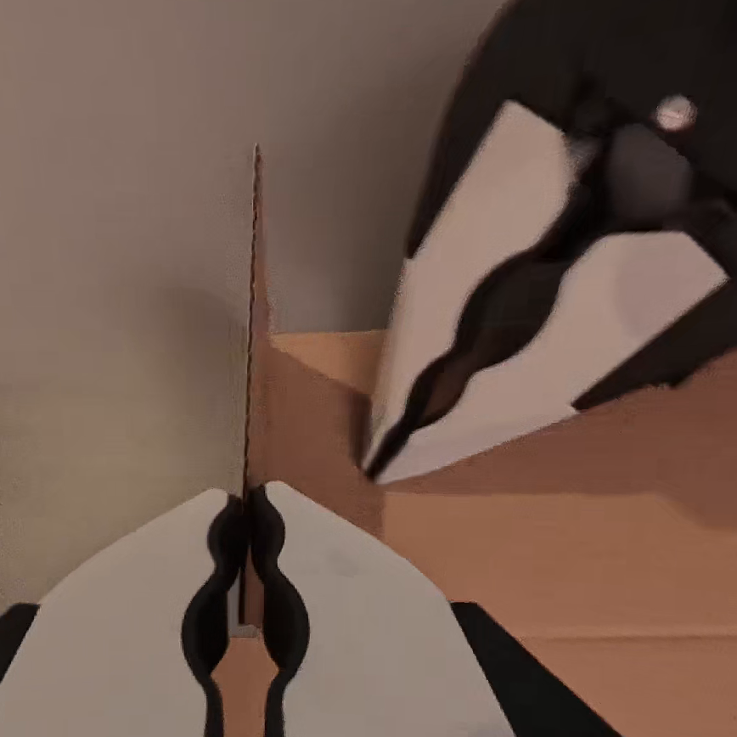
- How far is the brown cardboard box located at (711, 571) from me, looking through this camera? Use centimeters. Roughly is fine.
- I'd estimate 22 cm.
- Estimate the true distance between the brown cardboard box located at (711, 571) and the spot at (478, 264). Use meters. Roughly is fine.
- About 0.12 m, straight-line.
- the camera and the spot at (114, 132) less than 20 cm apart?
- No
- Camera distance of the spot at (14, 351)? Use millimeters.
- I'd say 237 mm.
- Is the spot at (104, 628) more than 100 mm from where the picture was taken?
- No
